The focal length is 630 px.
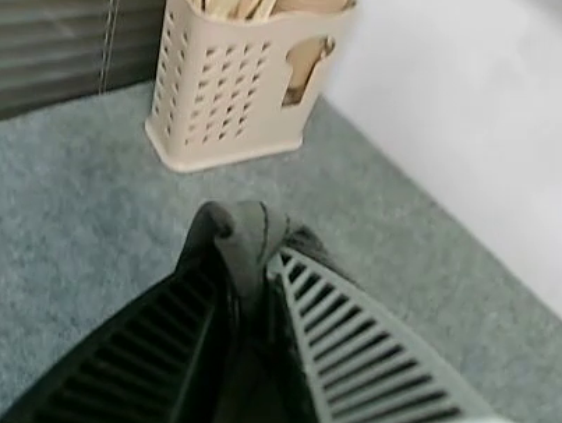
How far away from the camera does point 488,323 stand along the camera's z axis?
1.876 feet

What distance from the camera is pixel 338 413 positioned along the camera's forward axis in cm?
8.7

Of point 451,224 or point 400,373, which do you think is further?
point 451,224

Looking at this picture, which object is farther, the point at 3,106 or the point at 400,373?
the point at 3,106

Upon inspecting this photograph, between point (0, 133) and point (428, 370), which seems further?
point (0, 133)

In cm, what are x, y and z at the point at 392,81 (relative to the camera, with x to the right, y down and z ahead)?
(11.8, -13.7, 66.2)

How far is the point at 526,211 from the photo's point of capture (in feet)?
1.96

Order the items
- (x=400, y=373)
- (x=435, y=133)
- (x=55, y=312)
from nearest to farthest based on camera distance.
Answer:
(x=400, y=373) < (x=55, y=312) < (x=435, y=133)

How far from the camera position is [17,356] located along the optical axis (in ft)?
1.45

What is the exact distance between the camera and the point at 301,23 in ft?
1.65

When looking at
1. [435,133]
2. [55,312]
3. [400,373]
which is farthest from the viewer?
[435,133]

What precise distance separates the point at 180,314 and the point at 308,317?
21 mm

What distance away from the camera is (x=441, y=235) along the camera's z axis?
61.8 cm

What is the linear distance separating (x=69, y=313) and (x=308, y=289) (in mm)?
396

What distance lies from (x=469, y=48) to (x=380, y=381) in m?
0.55

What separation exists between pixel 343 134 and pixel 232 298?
21.73 inches

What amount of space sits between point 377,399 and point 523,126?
535mm

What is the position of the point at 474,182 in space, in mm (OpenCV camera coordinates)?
(190, -29, 627)

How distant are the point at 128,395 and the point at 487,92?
0.56 meters

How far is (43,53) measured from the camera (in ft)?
1.87

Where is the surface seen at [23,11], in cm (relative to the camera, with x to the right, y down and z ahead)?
(-21.8, -16.8, 52.2)

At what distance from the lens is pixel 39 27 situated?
1.783 feet

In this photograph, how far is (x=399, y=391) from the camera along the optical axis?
0.09 m
